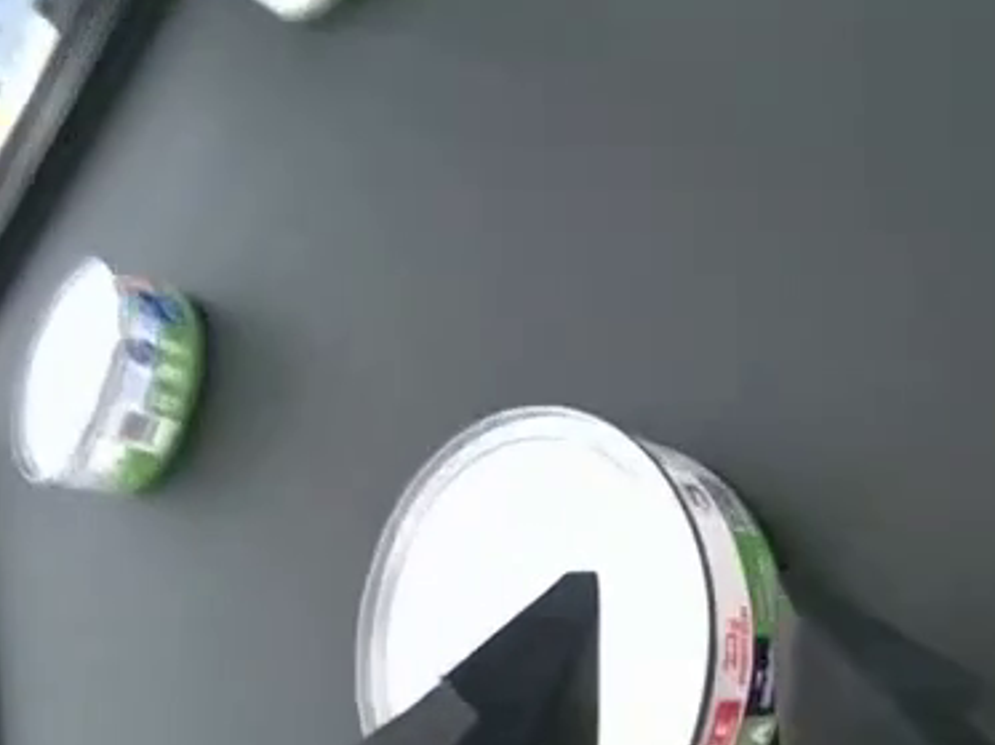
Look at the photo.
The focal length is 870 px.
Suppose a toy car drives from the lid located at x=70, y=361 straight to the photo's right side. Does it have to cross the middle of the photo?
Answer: Yes.
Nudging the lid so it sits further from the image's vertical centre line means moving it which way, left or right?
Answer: Left.
